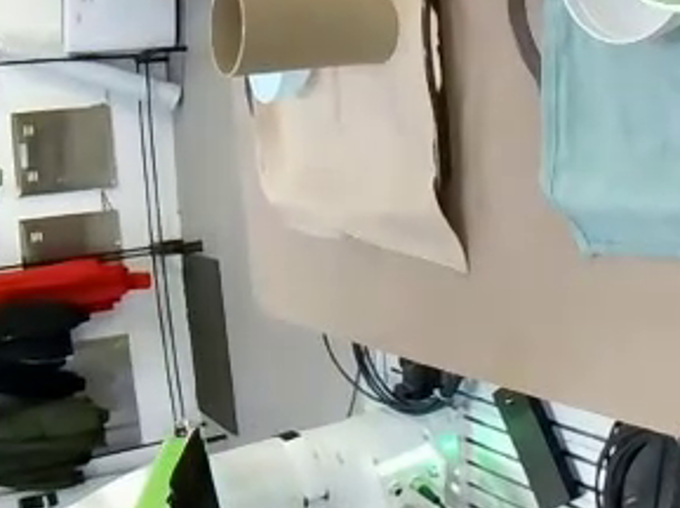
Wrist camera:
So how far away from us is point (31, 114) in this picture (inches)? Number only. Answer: 167.2
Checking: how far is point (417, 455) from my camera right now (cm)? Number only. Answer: 106.2
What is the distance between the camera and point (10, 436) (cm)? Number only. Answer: 408.6
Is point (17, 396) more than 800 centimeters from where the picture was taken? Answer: Nope
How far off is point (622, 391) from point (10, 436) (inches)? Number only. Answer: 160.2
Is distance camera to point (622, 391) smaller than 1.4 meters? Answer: Yep
